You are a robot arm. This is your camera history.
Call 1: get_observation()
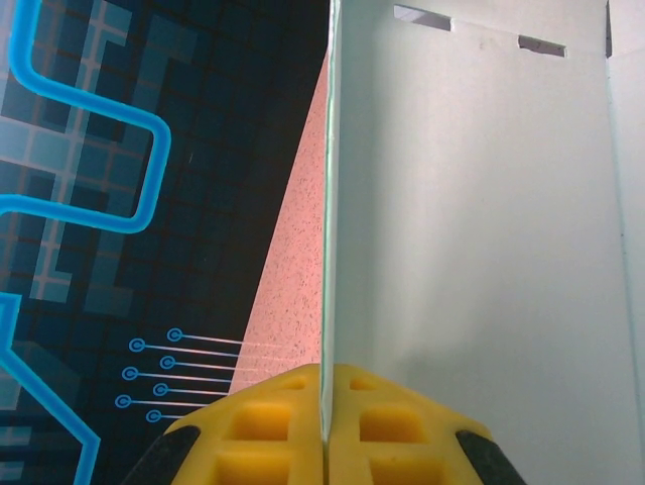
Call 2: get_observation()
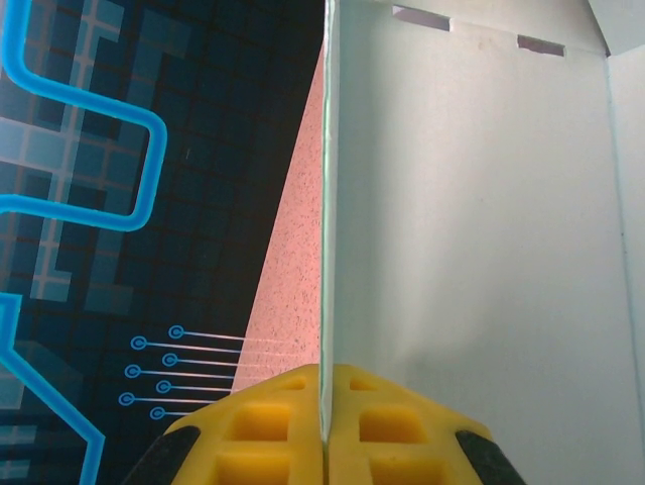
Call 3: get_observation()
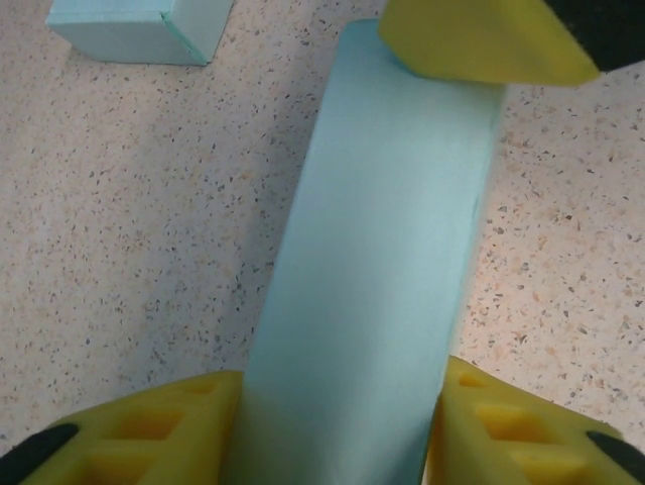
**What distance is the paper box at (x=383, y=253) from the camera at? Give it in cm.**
7.9 cm

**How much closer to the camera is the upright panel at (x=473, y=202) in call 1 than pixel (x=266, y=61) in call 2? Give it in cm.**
33.0 cm

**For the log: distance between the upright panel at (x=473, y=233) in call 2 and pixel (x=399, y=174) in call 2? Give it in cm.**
2.7 cm

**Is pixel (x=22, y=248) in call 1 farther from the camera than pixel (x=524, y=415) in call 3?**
yes

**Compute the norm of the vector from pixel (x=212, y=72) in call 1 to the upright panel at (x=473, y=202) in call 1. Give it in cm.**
39.4 cm

